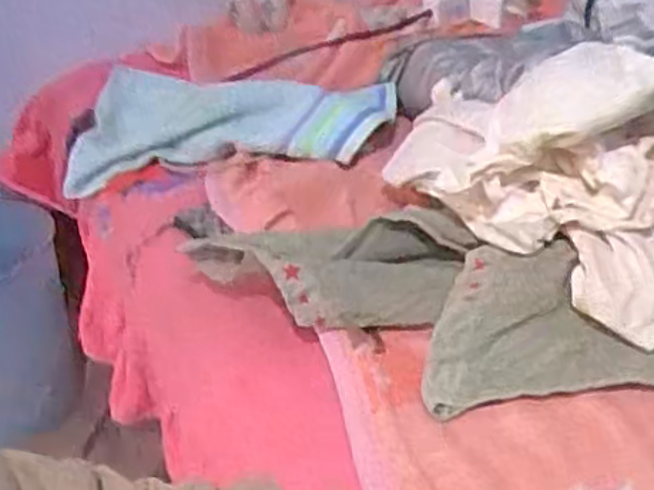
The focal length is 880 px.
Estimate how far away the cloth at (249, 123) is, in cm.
96.8
